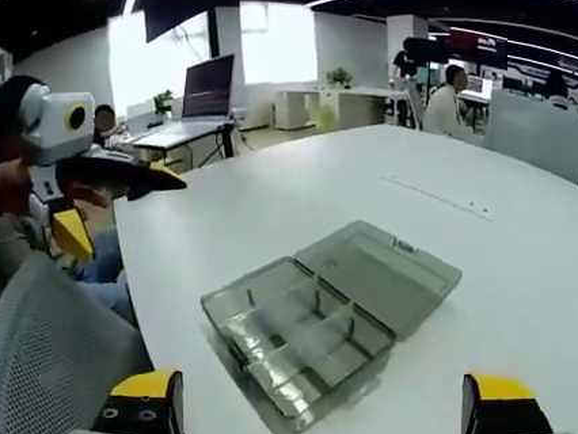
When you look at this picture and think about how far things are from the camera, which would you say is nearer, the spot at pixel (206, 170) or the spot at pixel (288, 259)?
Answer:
The spot at pixel (288, 259).
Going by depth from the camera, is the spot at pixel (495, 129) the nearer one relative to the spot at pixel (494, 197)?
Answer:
No.
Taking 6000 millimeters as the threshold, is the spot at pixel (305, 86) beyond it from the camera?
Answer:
No.
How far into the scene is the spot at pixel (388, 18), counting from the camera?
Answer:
5073 millimeters.
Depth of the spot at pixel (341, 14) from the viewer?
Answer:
4927 millimeters.
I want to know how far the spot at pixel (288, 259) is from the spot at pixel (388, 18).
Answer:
6976 millimeters.
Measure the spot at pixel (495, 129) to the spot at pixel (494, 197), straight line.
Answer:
608 millimeters.
